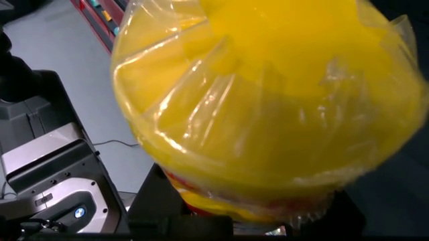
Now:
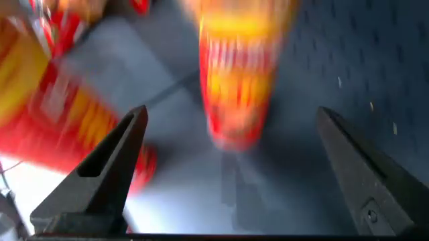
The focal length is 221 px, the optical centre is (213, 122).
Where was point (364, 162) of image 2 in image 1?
on the gripper
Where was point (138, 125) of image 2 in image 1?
on the gripper
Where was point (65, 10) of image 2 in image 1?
out of view
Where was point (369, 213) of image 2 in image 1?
on the gripper
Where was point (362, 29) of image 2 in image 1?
out of view
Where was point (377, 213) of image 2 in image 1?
on the gripper
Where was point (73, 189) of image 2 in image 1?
on the gripper
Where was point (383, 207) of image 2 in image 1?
on the gripper
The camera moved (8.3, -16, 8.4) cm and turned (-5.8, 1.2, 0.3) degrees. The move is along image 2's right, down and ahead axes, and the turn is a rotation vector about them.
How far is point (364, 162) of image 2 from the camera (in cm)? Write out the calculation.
In image 1: it moves with the camera, so can't triangulate
Depth ≈ 8.4 cm
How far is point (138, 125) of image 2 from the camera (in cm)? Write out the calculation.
In image 1: it moves with the camera, so can't triangulate
Depth ≈ 11.2 cm
